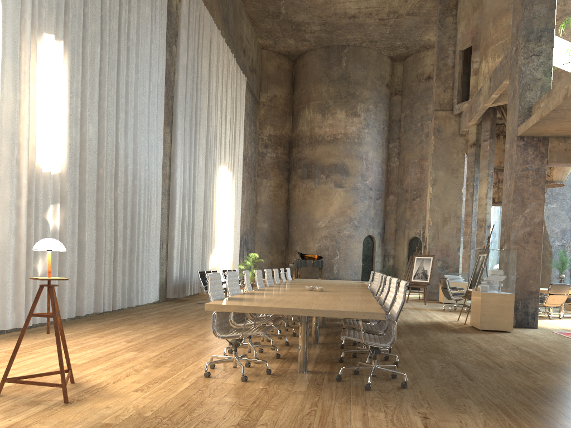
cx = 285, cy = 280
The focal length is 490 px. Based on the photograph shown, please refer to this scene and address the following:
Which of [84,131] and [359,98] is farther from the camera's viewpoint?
[359,98]

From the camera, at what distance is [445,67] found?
16693 mm

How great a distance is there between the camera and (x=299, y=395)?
14.0ft

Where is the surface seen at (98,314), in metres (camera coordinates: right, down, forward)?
(-3.61, 0.65, 9.49)

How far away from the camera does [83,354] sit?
18.7ft

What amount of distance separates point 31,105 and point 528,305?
9.51m

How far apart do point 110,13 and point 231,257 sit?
1074 cm

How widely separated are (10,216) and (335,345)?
4.82 meters

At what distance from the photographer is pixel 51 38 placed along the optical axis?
737cm

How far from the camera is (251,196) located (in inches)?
910

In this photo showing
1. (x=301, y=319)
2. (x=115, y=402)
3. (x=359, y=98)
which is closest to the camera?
(x=115, y=402)

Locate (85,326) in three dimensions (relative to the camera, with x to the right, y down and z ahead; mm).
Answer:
(-3225, 744, 7905)

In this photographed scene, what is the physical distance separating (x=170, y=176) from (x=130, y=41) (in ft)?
11.9

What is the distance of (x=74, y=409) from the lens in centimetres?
367

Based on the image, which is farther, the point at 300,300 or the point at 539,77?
the point at 539,77

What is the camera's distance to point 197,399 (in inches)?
159

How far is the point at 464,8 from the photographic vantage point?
16143 mm

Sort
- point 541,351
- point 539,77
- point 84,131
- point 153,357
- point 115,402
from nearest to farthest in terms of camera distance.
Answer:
point 115,402
point 153,357
point 541,351
point 84,131
point 539,77

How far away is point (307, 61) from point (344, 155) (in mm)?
5181

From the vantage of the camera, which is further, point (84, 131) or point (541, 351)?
point (84, 131)

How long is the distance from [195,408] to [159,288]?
29.6 ft

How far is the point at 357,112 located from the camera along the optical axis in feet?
77.2

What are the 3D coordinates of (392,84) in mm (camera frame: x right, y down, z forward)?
(5481, -10004, 25023)
